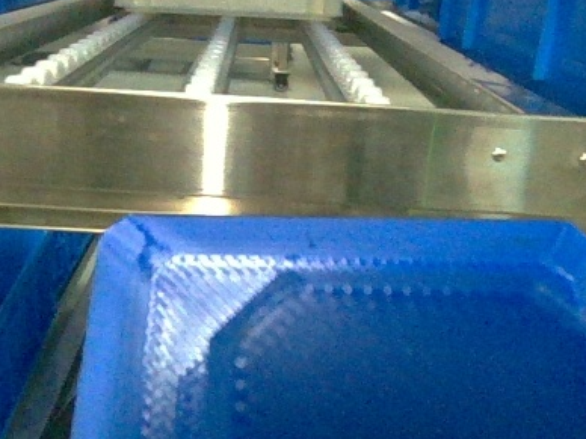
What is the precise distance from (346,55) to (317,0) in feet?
1.07

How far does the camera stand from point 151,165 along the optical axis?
0.39 metres

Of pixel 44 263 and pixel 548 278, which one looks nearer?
pixel 548 278

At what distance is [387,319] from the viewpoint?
0.07 m

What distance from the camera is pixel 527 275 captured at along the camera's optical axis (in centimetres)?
7.5

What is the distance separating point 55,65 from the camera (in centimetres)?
55.7

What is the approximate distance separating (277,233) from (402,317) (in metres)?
0.02

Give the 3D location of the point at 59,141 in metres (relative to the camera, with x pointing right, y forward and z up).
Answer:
(-0.147, 0.376, 0.050)

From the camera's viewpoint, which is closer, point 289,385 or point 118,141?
point 289,385

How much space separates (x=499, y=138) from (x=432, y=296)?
341 mm

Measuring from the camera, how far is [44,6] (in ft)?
2.56

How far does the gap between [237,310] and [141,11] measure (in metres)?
0.99

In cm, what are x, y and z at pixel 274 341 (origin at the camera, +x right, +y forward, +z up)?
(-0.2, 6.9, -1.4)

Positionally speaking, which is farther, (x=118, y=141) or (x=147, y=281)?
(x=118, y=141)

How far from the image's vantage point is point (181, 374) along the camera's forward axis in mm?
67

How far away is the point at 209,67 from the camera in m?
0.59

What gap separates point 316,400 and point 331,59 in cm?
65.9

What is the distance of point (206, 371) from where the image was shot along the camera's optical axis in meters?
0.07

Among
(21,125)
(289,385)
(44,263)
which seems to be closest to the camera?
(289,385)

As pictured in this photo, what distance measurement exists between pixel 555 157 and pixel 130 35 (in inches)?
24.72

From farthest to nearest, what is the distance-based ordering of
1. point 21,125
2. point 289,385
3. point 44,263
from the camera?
point 44,263 > point 21,125 > point 289,385

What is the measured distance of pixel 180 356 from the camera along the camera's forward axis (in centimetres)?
6.8

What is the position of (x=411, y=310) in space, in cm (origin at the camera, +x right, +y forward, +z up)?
(1.4, 7.3, -1.1)
